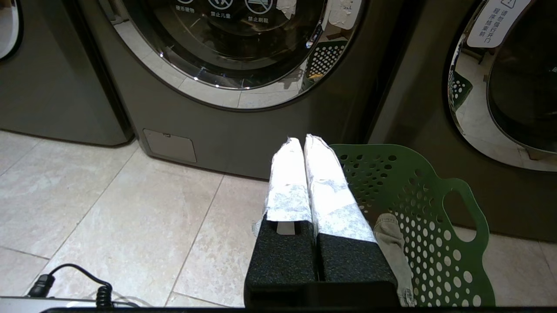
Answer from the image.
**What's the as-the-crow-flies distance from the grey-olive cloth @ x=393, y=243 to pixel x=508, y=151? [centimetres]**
That's roughly 33.0cm.

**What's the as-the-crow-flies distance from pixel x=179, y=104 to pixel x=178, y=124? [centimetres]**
That's roughly 8.4cm.

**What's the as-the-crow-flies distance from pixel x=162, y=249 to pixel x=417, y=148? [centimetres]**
That's roughly 73.3cm.

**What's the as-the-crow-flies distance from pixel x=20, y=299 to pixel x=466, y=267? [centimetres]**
That's roughly 75.1cm.

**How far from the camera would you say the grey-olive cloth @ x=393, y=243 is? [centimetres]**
Estimated at 68.3cm.

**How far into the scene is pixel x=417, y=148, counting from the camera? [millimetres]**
I'd estimate 711mm.

